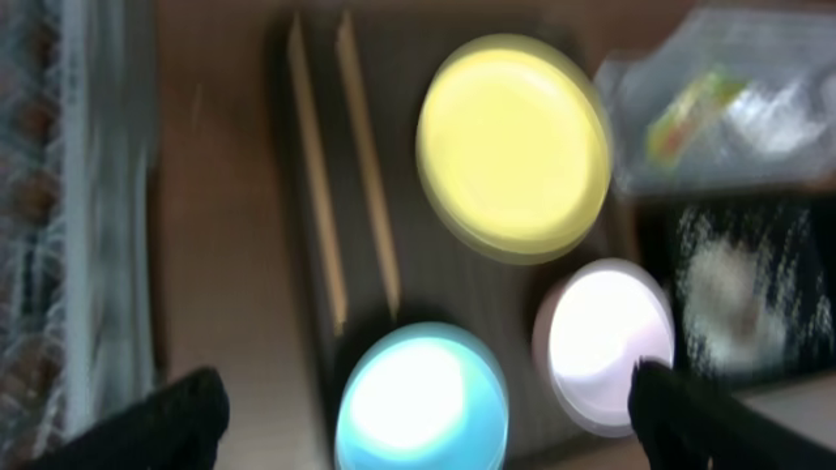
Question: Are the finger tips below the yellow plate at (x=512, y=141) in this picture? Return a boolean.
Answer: True

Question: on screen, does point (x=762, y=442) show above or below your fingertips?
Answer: Below

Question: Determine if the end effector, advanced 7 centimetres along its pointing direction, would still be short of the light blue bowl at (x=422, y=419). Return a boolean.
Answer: True

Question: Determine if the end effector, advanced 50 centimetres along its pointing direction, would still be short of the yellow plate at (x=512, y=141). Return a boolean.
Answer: False

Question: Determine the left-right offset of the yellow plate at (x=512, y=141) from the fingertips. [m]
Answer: Right 0.085 metres

